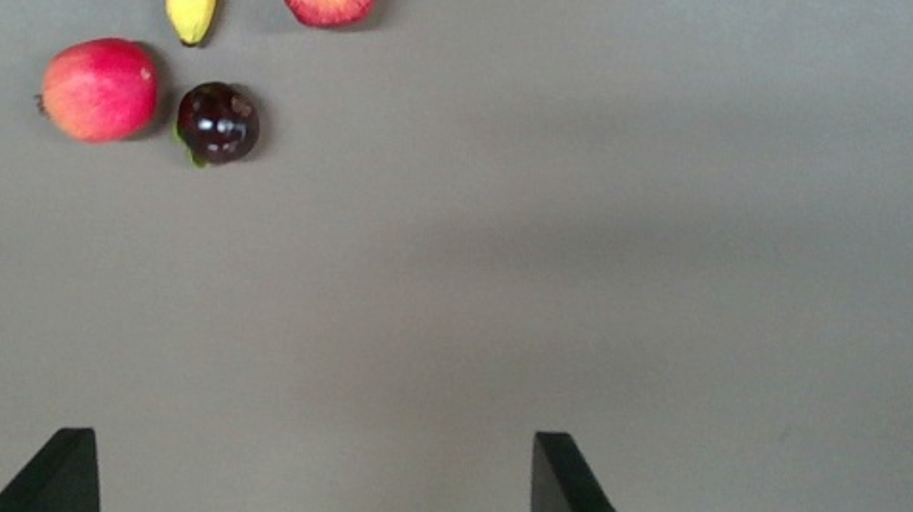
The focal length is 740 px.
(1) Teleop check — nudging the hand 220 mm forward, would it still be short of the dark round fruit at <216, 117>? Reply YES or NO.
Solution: YES
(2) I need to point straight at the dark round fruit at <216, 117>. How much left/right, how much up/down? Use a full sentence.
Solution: The gripper is lined up with the dark round fruit at <216, 117> once it moves 93 mm to the left and 83 mm up.
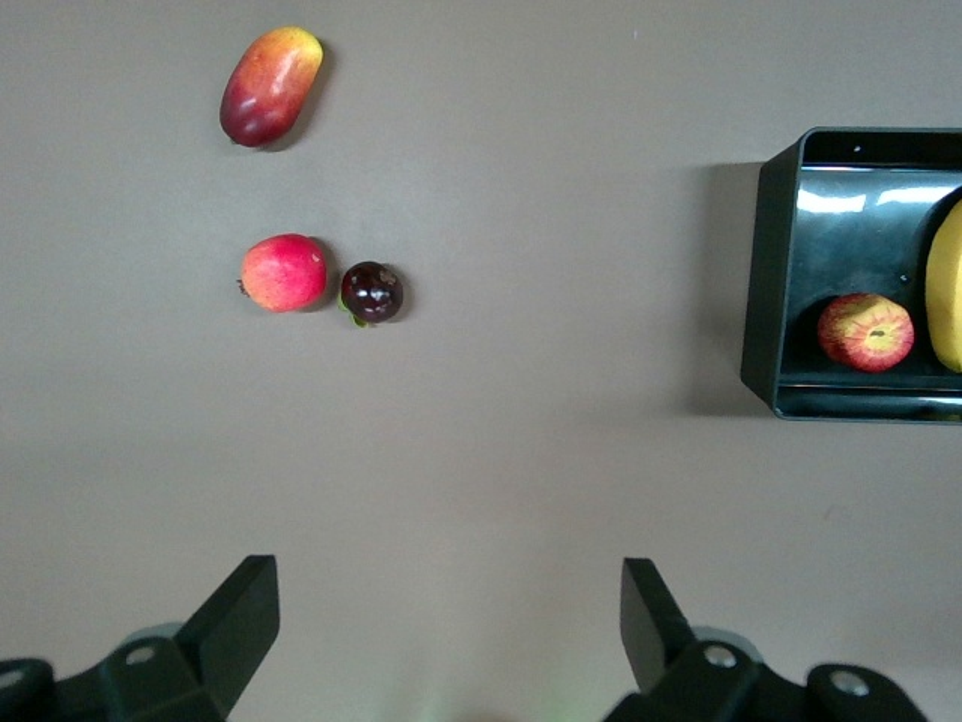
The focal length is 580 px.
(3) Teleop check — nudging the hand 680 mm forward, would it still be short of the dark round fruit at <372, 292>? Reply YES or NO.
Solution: NO
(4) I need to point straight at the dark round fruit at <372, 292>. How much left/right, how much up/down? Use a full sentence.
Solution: The gripper is lined up with the dark round fruit at <372, 292> once it moves 99 mm to the left and 99 mm up.
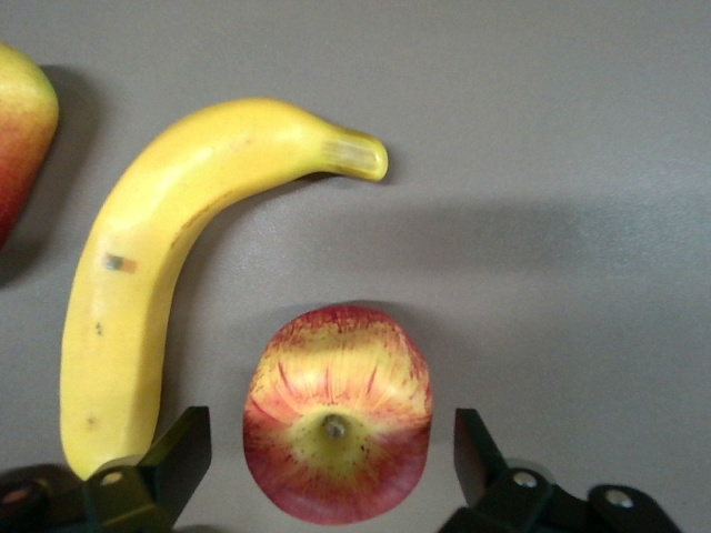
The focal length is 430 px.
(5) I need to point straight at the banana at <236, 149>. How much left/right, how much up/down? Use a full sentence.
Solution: The gripper is lined up with the banana at <236, 149> once it moves 36 mm to the left and 108 mm up.
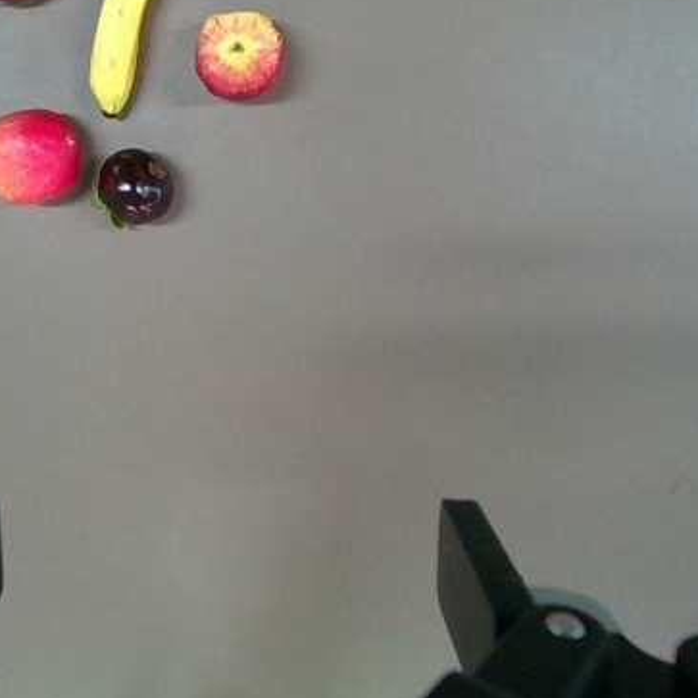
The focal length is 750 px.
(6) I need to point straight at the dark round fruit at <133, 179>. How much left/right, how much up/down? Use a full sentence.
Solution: The gripper is lined up with the dark round fruit at <133, 179> once it moves 93 mm to the left and 85 mm up.
